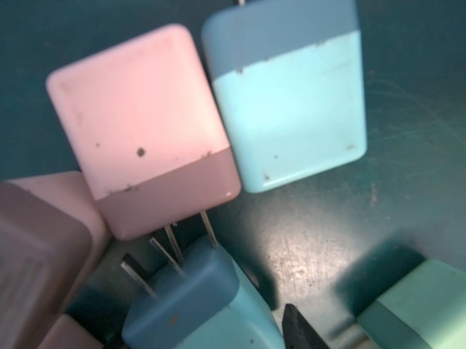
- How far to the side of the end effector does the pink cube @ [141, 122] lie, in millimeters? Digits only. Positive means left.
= +20
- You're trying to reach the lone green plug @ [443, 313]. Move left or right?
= right
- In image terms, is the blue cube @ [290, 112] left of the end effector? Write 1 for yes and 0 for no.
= 0
